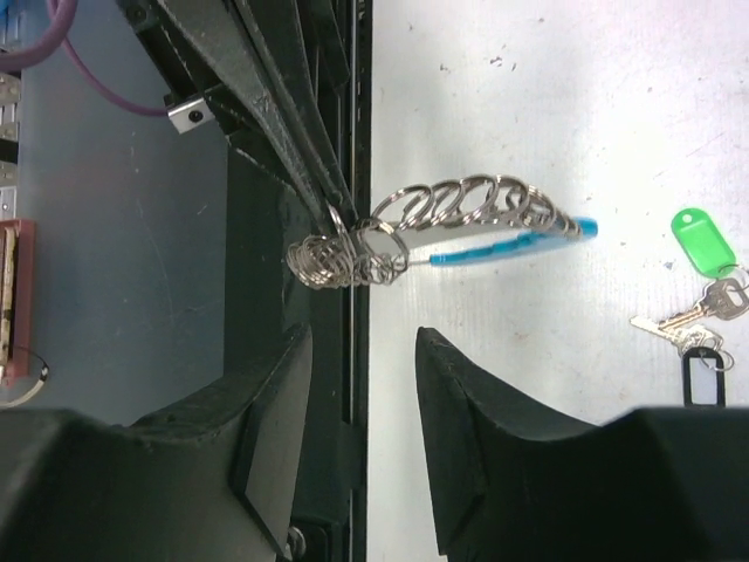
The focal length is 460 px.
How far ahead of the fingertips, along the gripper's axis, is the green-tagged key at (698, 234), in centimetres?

13.3

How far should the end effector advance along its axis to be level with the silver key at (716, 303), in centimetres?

9.6

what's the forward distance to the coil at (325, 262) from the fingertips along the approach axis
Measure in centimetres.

2.9

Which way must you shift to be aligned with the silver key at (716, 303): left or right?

right

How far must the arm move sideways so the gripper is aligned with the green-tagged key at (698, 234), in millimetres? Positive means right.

+217

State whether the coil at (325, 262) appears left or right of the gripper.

left

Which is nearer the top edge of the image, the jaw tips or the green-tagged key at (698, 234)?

the green-tagged key at (698, 234)

